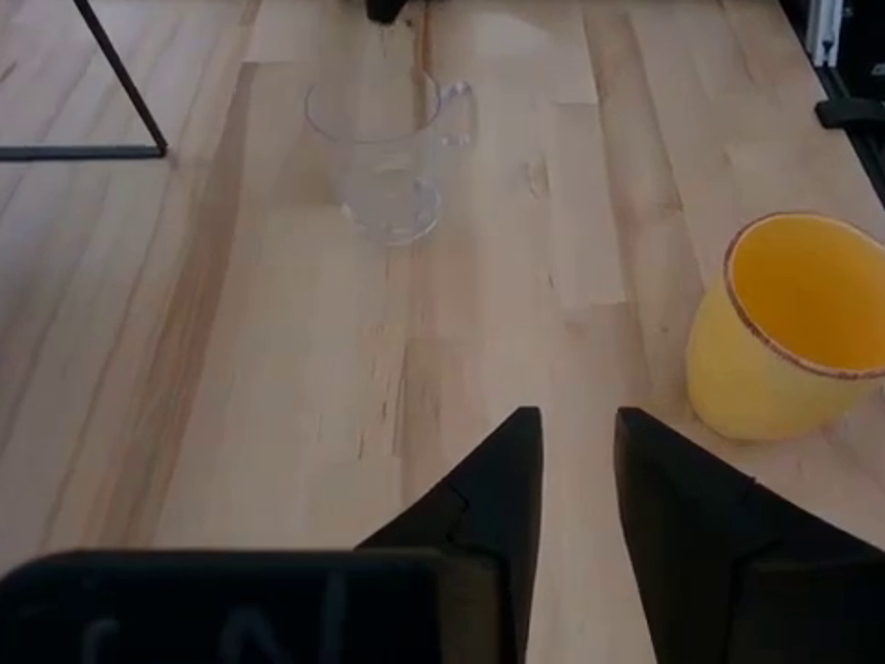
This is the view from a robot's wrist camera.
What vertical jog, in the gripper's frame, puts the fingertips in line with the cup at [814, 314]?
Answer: 37 mm down
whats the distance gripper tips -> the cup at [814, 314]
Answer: 239 mm
